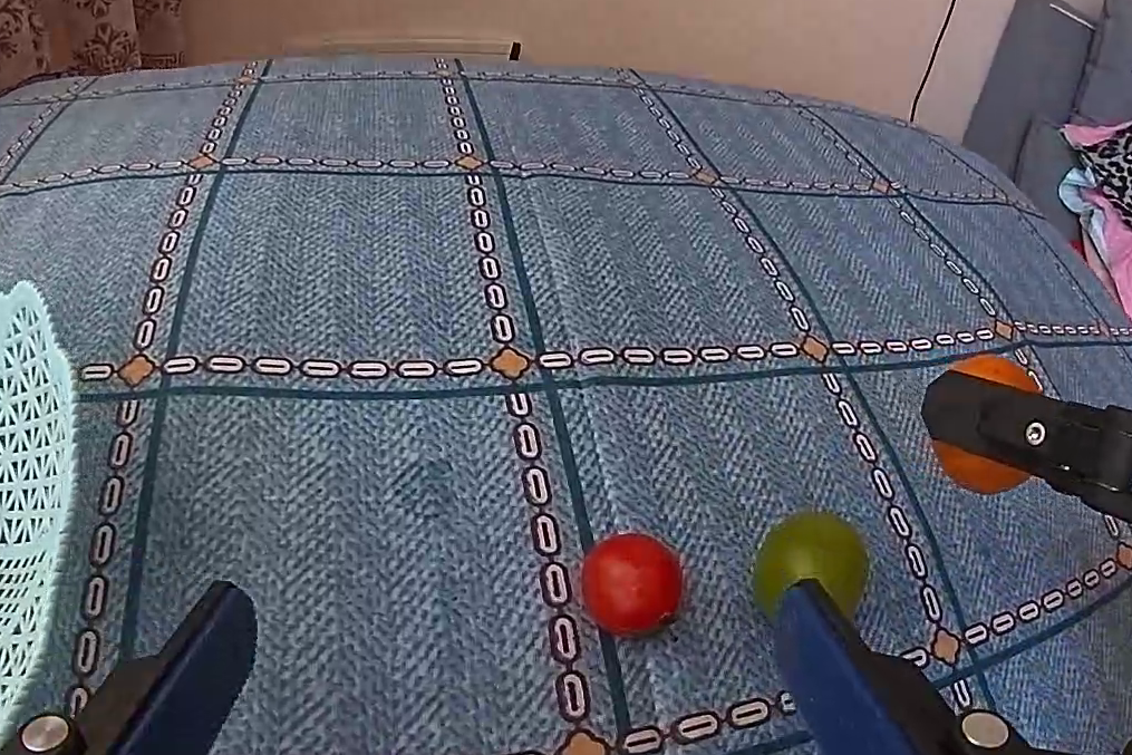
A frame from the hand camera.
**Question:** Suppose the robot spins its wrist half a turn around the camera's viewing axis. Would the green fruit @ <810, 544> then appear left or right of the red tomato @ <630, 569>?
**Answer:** Left.

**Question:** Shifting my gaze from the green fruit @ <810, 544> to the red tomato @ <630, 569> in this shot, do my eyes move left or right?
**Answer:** Left.

